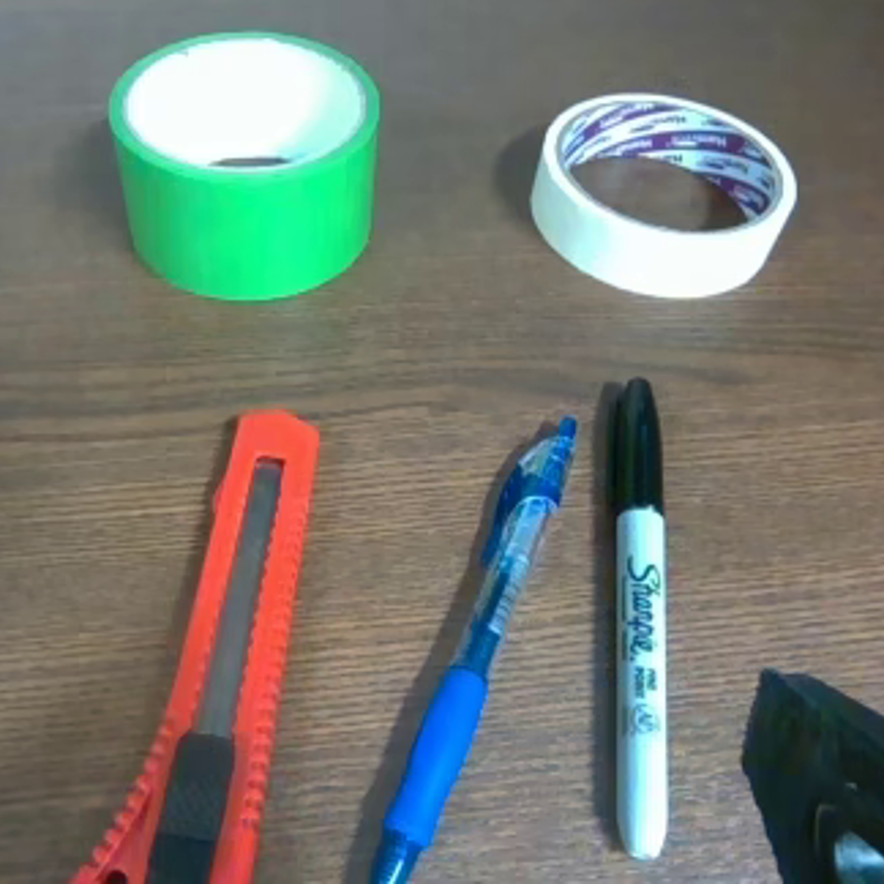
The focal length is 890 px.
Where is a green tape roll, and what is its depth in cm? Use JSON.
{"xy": [246, 105], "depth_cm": 33.6}
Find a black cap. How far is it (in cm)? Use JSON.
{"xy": [634, 489], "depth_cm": 24.6}
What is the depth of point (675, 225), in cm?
33.7
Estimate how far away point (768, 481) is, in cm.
26.1
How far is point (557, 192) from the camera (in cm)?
31.1
